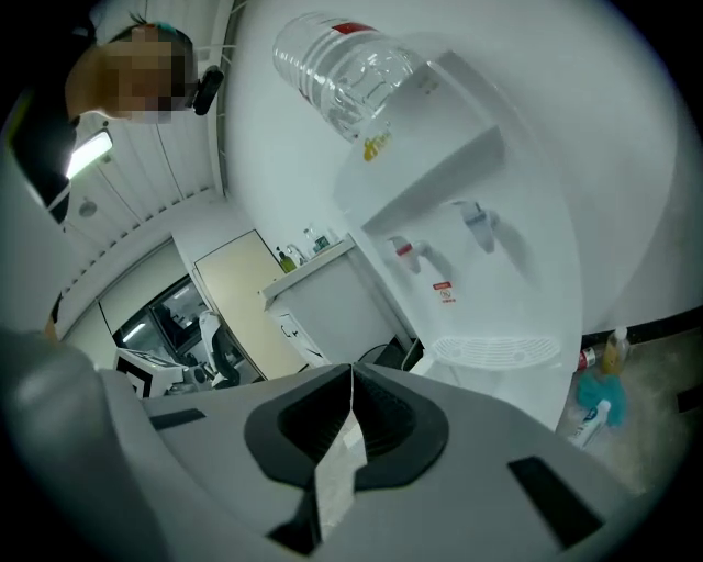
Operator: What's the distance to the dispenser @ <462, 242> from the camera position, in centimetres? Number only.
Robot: 20.4
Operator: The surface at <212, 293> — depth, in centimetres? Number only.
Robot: 164.2
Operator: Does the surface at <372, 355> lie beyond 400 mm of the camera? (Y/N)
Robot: Y
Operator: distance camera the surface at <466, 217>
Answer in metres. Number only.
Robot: 0.151
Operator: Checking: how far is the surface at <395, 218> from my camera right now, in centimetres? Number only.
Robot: 25.3
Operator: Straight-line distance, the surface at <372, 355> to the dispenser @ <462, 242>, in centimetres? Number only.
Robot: 76.8
